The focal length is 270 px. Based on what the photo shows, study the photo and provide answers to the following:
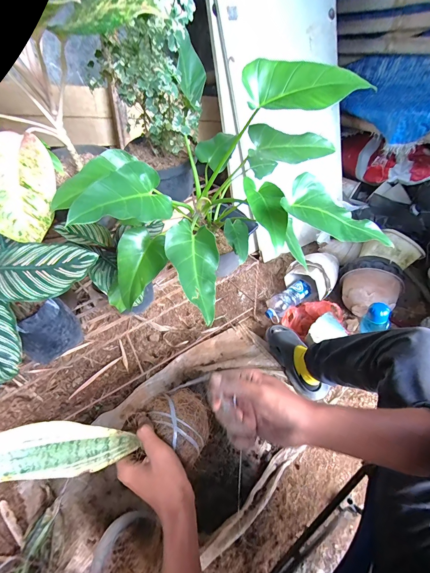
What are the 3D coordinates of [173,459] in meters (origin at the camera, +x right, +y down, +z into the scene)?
(-0.052, 0.214, 0.335)

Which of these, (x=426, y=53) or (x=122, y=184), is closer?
(x=122, y=184)

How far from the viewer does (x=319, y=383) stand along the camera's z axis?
0.844 meters

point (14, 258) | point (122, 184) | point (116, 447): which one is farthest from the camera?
point (14, 258)

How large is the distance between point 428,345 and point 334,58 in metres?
1.566

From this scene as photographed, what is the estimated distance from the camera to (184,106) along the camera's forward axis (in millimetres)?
642

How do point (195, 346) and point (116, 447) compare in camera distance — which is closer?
point (116, 447)

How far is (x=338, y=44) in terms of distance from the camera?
130.0 cm

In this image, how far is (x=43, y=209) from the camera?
521mm

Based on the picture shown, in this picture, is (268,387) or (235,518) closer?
(268,387)

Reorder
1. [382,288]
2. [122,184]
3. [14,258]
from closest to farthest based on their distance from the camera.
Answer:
[122,184] < [14,258] < [382,288]

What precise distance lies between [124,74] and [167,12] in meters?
0.163

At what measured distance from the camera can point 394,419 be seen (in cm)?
33.3

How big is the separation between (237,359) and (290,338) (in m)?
0.205

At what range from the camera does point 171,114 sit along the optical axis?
2.210 ft

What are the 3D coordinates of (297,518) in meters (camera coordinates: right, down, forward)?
(0.196, 0.555, 0.649)

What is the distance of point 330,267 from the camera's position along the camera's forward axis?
1157 millimetres

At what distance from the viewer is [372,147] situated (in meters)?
1.495

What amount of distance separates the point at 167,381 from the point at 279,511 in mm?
487

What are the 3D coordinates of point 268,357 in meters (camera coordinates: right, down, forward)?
(0.198, 0.262, 1.001)

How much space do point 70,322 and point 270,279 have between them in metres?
0.899

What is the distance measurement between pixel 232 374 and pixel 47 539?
75.4 cm

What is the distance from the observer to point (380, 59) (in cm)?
121.7
